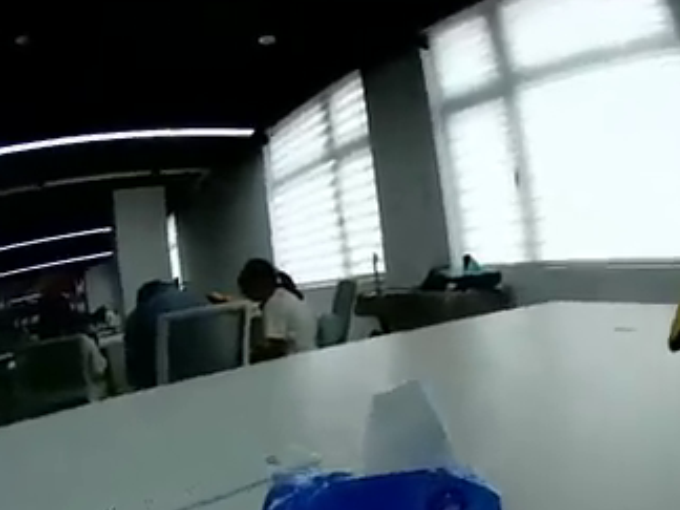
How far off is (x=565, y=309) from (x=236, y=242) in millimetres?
4797

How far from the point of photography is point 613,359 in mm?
630

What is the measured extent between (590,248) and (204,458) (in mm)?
2298

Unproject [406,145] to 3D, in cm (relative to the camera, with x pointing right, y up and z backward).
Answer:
(48.2, 84.2, -328.9)

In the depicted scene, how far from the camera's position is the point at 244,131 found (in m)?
4.769

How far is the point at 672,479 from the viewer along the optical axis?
23.7 centimetres

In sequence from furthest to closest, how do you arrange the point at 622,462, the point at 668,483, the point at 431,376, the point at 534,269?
the point at 534,269, the point at 431,376, the point at 622,462, the point at 668,483

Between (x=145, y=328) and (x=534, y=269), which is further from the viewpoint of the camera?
(x=534, y=269)

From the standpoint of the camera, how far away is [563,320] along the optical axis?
1164 mm

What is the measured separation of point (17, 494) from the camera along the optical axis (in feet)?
1.132

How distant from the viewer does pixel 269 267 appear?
2717 mm

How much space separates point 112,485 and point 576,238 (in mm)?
2426

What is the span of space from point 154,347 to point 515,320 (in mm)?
1331

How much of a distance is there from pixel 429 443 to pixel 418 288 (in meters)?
2.694

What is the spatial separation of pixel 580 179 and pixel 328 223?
8.094 feet

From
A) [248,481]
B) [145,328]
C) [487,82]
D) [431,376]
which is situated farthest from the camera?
[487,82]

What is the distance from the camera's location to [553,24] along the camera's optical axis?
2.240m

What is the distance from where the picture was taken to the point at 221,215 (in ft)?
19.480

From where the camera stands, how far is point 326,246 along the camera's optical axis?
423.9 centimetres

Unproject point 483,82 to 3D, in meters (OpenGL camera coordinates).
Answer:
(0.919, 1.199, -2.726)

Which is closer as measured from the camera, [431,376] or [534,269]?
[431,376]

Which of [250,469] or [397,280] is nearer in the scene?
[250,469]

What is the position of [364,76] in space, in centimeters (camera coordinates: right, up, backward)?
(18.8, 158.4, -368.5)
